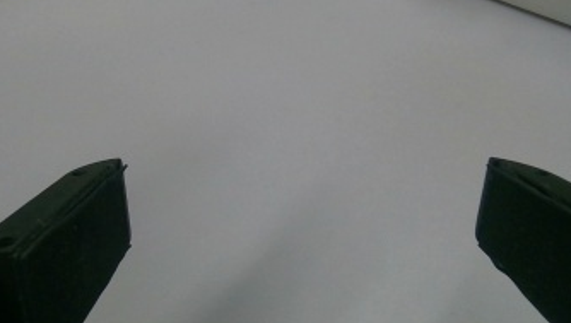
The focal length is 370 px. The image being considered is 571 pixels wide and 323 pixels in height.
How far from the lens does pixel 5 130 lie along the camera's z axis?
0.631ft

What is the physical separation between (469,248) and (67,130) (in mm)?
215

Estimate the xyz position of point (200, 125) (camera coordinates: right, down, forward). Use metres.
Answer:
(-0.049, -0.021, 0.211)

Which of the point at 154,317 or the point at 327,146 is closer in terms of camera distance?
the point at 154,317

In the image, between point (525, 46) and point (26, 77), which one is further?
point (525, 46)

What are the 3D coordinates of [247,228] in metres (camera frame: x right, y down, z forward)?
(-0.018, 0.031, 0.172)

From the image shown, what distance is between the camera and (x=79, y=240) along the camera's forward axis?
7.0cm

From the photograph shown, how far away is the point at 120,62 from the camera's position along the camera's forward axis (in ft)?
0.79

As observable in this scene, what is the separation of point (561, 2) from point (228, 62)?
292 mm

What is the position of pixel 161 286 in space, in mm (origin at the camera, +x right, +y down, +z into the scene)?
(-51, 51, 149)

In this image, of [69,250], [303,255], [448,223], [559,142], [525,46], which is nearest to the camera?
[69,250]

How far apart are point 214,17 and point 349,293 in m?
0.23

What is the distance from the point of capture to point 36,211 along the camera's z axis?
6.5 centimetres

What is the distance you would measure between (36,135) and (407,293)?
202 mm

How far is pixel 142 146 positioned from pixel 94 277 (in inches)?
5.16

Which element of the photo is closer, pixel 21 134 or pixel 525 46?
pixel 21 134

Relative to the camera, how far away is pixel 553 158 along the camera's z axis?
22.6 centimetres

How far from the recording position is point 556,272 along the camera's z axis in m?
0.07

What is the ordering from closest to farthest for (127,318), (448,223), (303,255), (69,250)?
(69,250)
(127,318)
(303,255)
(448,223)

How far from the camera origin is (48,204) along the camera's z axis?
0.07m

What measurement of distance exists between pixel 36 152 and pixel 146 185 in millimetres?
64

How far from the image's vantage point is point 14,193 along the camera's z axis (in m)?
0.17

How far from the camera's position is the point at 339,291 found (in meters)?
0.16
